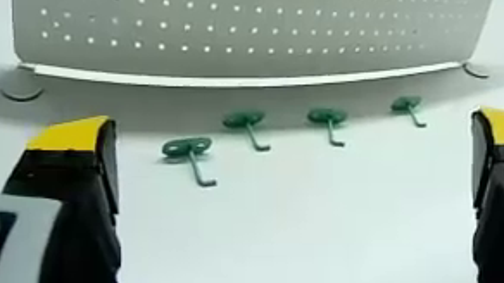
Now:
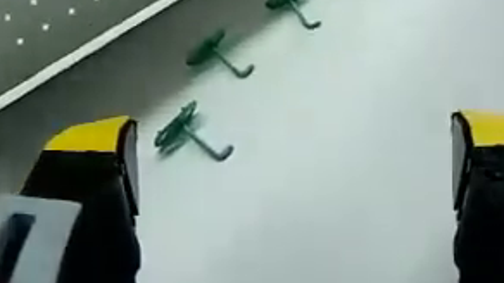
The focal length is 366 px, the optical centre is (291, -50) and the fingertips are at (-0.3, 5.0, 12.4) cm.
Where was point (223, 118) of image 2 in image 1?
[226, 166]
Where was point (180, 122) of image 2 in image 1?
[189, 147]
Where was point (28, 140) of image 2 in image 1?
[75, 103]
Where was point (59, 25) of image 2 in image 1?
[147, 50]
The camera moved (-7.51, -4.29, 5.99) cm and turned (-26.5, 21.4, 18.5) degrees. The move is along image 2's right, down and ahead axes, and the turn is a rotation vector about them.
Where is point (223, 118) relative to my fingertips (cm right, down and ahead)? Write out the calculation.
Same point in image 1: (226, 166)
Lens distortion: too large to triangulate
Depth ≈ 24.5 cm
Right of the camera ≈ -5.0 cm
Down from the camera ≈ 12.3 cm
Offset = (right, down, depth) - fingertips = (-5.0, 12.3, 24.5) - (-0.3, 5.0, 12.4) = (-4.7, 7.3, 12.1) cm
Is that point where the fingertips would close? no
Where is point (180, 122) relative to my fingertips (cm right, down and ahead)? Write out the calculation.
Same point in image 1: (189, 147)
Lens distortion: too large to triangulate
Depth ≈ 22.3 cm
Right of the camera ≈ -7.6 cm
Down from the camera ≈ 11.8 cm
Offset = (right, down, depth) - fingertips = (-7.6, 11.8, 22.3) - (-0.3, 5.0, 12.4) = (-7.3, 6.8, 9.9) cm
Is that point where the fingertips would close? no
